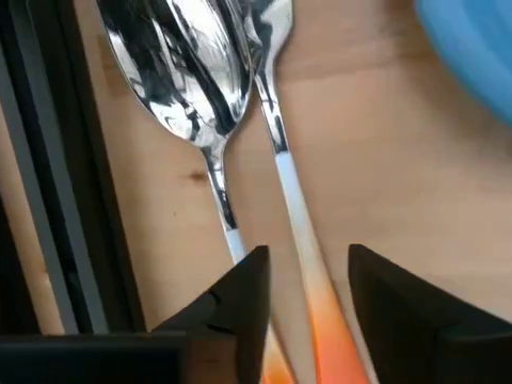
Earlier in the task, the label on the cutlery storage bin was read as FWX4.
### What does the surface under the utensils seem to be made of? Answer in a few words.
Light-coloured wood

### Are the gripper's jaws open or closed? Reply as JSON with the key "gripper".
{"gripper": "open"}

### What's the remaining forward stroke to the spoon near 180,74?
approximately 3.4 cm

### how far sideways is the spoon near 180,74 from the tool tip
4.4 cm to the left

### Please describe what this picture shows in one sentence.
Two shiny utensils with white and orange handles lie side by side on a light brown surface, with dark gripper jaws in front and part of a blue object in the top right corner.

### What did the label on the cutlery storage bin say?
The label on the cutlery storage bin said FWX4.

